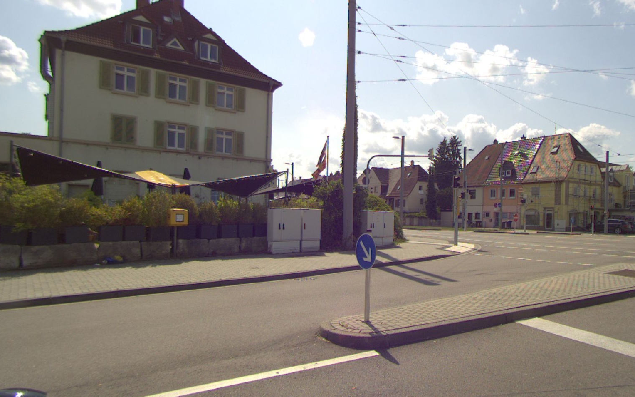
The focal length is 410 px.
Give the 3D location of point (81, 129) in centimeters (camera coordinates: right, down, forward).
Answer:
(-1363, -383, 2489)

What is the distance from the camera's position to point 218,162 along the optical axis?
28669 mm

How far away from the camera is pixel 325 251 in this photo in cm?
1408

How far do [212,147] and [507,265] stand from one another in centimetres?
2213

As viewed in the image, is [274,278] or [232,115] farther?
[232,115]

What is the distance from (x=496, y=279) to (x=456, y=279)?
839mm

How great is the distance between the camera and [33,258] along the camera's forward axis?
34.2 ft

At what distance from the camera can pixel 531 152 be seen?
56.0 meters

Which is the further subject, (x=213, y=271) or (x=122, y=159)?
(x=122, y=159)

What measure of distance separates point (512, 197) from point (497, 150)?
9.75m

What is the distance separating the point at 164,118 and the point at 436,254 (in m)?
20.2

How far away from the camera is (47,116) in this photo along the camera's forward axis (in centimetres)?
2774

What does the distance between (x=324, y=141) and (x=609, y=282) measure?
1913cm

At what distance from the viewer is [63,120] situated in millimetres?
24461

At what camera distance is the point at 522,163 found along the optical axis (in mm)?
56043

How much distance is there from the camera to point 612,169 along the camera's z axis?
56.5m

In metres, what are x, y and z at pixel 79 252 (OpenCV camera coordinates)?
(-6.10, 1.34, 10.97)

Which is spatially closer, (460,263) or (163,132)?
(460,263)

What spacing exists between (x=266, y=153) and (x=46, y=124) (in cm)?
1394

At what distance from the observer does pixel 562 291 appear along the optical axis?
6.51m

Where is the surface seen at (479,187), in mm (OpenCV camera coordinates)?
(24402, -1629, 60296)

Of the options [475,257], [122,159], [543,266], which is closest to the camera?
[543,266]

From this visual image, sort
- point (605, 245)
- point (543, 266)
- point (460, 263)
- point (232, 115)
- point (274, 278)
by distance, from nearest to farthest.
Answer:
point (274, 278), point (543, 266), point (460, 263), point (605, 245), point (232, 115)
